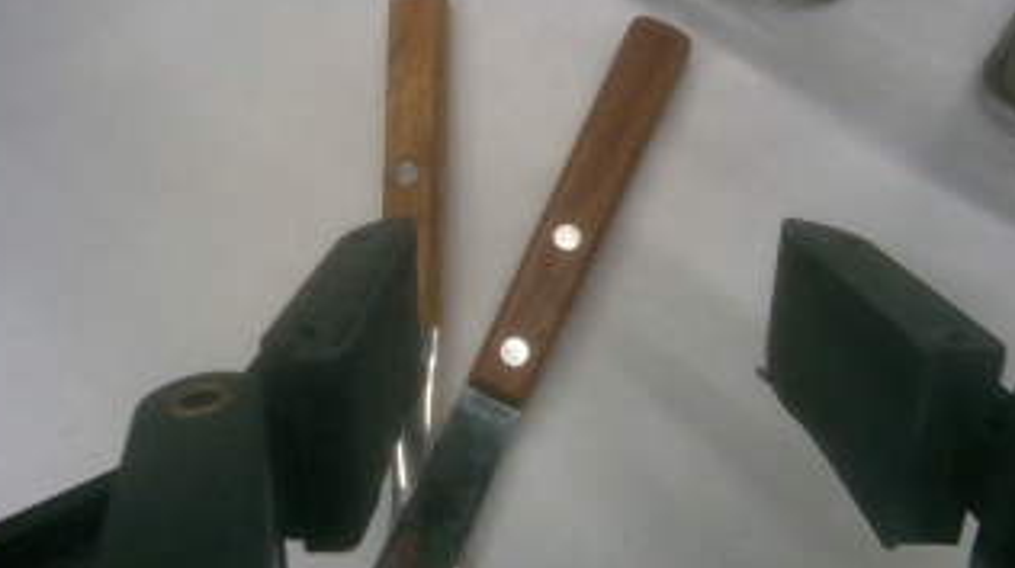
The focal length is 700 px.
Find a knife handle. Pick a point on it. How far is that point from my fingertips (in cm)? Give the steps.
Where the fingertips would meet: at (587, 259), depth: about 11.2 cm
Knife handle: at (653, 49), depth: about 16.9 cm
Forward = object depth - fingertip depth = 16.9 - 11.2 = 5.7 cm
Right of the fingertips: about 2.0 cm
Down from the fingertips: about -4.7 cm
Straight-line distance = sqrt(forward^2 + right^2 + down^2) = sqrt(5.7^2 + 2.0^2 + (-4.7)^2) = 7.7 cm
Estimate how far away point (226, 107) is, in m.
0.201
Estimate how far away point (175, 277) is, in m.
0.180
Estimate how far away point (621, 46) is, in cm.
17.2
